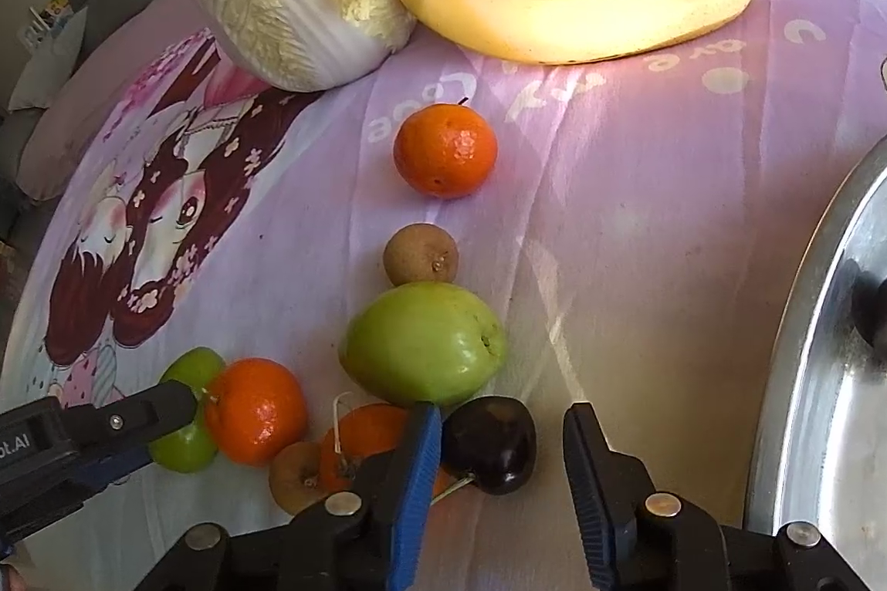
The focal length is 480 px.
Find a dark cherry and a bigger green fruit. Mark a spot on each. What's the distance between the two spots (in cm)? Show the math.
Dark cherry: pixel (489, 433), depth ≈ 12.2 cm
Bigger green fruit: pixel (430, 339), depth ≈ 13.0 cm
Offset in the image plane ≈ 2.9 cm
Depth offset = 13.0 - 12.2 = 0.8 cm
Distance = √(offset in the image plane² + depth offset²) = √(2.9² + 0.8²) = 3.0 cm
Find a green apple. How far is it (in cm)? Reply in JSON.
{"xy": [189, 447], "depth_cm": 15.2}
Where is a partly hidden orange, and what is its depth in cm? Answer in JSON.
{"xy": [254, 402], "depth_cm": 14.3}
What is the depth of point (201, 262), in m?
0.224
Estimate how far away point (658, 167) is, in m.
0.153
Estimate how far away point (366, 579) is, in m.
0.065
